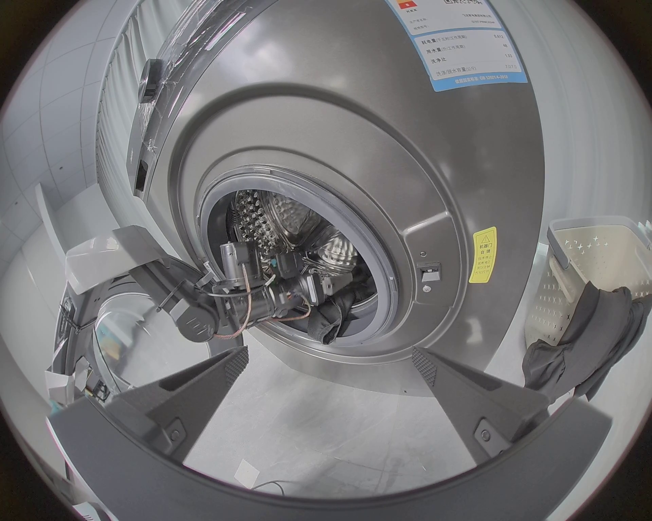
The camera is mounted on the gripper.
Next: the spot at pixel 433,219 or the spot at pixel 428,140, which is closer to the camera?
The spot at pixel 428,140.
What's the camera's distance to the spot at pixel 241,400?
58.8 cm.
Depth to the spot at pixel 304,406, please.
49.7 cm.
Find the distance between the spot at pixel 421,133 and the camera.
8.6 cm.
